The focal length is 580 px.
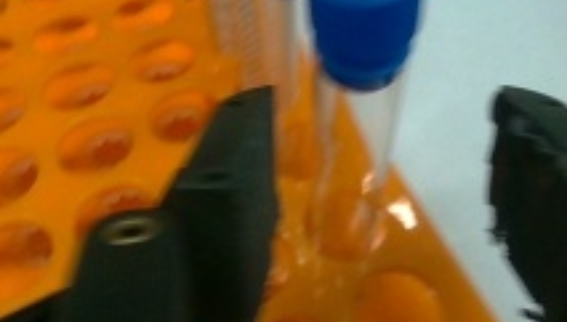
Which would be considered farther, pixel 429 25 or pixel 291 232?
pixel 429 25

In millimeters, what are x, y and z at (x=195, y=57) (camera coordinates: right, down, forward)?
(-24, -29, 160)

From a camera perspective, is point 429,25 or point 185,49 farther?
point 429,25

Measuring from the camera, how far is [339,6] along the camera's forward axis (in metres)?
0.060

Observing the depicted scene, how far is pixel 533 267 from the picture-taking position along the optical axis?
81mm

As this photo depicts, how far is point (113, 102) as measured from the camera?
152mm

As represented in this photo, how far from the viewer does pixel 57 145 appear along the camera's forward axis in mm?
145

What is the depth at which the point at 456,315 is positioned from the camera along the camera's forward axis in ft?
0.376

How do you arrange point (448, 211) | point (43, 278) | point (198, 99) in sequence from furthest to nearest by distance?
point (448, 211) > point (198, 99) > point (43, 278)

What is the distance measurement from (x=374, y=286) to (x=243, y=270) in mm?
50

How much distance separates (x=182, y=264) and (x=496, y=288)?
4.94 inches

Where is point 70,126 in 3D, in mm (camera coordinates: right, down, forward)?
(-53, -9, 148)

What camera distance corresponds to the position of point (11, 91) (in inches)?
6.18

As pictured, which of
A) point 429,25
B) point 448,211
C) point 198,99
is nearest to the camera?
point 198,99

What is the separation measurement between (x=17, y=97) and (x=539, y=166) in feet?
0.434

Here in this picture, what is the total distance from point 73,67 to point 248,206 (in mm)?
104

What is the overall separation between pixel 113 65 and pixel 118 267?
10.5 centimetres

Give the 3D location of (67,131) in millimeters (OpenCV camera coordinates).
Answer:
(-53, -8, 147)

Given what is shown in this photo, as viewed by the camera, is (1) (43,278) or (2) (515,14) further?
(2) (515,14)

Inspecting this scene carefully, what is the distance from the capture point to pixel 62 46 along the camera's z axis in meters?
0.167

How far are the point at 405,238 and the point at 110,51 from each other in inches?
3.77

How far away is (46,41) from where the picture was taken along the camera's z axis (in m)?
0.170

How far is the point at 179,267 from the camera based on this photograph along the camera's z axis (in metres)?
0.067
